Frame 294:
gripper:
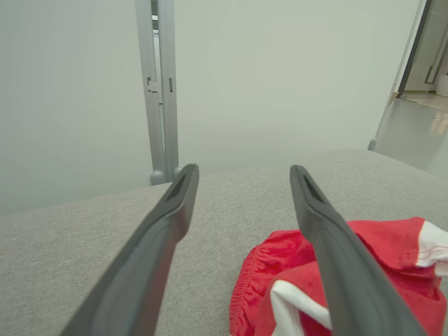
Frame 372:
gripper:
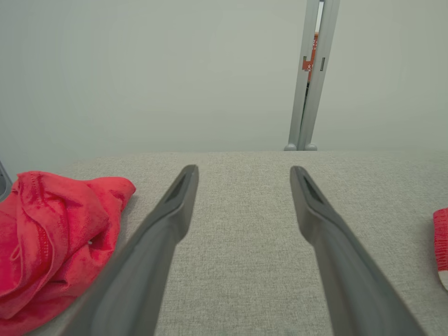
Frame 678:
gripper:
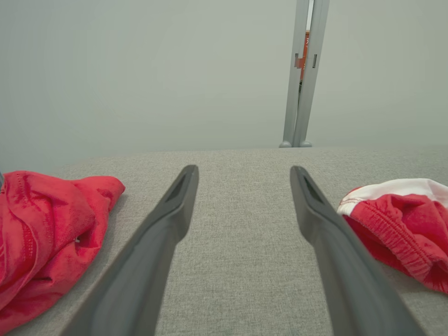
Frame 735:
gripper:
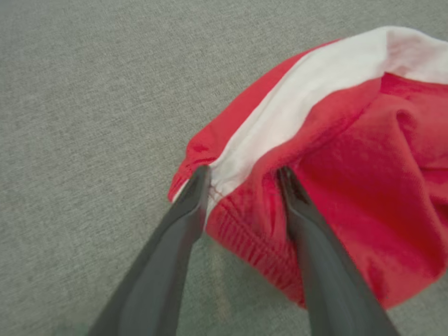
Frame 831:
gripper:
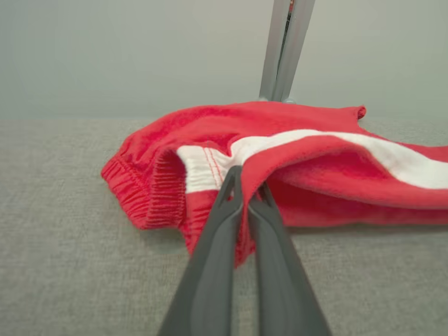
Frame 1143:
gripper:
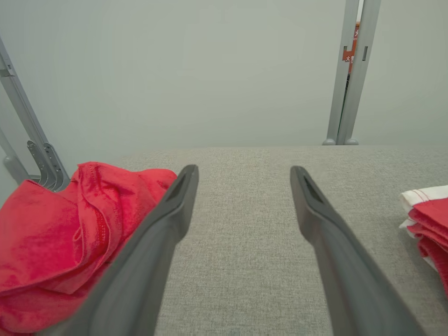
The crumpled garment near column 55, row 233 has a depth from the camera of 19.7 centimetres.
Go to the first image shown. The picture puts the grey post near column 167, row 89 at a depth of 58.7 centimetres.
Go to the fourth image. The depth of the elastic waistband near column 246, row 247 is 9.1 centimetres.
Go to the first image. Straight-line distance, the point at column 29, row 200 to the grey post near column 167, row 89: 43.8 centimetres.
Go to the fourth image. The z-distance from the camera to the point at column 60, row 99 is 13.7 centimetres.
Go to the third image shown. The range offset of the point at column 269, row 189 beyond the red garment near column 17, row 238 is 13.0 centimetres.
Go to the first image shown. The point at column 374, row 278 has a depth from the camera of 5.7 centimetres.
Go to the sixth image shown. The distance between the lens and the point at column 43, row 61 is 68.1 centimetres.
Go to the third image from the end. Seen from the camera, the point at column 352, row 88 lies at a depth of 8.8 centimetres.
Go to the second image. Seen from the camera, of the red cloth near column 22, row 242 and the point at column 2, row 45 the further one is the point at column 2, row 45.
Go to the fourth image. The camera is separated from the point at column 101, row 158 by 12.4 centimetres.
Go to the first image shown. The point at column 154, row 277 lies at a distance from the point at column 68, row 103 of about 58.5 centimetres.
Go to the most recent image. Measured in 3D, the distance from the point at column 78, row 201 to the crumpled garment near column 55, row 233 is 3.0 centimetres.
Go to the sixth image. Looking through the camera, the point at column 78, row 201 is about 20.7 centimetres away.
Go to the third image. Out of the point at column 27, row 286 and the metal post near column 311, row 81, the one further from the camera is the metal post near column 311, row 81.
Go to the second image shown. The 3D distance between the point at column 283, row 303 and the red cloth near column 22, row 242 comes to 20.1 centimetres.
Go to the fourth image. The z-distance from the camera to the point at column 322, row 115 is 8.5 centimetres.
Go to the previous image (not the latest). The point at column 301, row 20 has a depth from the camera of 40.8 centimetres.
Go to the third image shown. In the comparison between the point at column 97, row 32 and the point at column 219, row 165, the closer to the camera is the point at column 219, row 165.
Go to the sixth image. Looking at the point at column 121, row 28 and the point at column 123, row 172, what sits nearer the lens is the point at column 123, row 172.
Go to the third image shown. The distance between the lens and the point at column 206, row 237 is 24.0 centimetres.
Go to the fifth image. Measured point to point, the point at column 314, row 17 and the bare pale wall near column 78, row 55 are 46.8 centimetres apart.
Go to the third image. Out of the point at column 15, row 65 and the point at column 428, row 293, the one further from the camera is the point at column 15, row 65.
